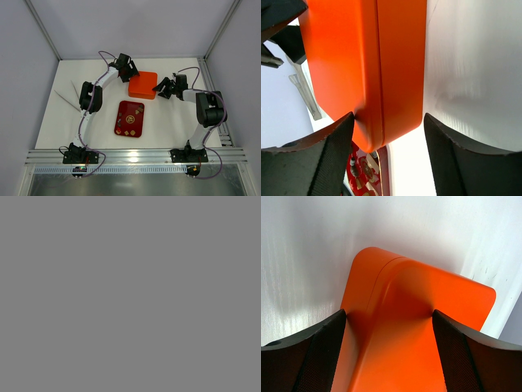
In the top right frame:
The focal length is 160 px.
For this image, determine the depth of the box at 343,53.
A. 94.1 centimetres
B. 13.5 centimetres
C. 49.3 centimetres
D. 25.8 centimetres
B. 13.5 centimetres
Distance from camera to pixel 414,68: does it exceed 36 centimetres?
A. Yes
B. No
B. No
How far do you reckon pixel 414,68 is from the box at 343,53?
A. 6.4 centimetres
B. 3.3 centimetres
A. 6.4 centimetres
Quick one: pixel 488,30 or pixel 387,106, which is farther out from the camera?
A. pixel 488,30
B. pixel 387,106
B. pixel 387,106
I'd like the distance from the camera to pixel 375,93.
A. 12.6 centimetres
B. 5.8 centimetres
C. 2.7 centimetres
A. 12.6 centimetres
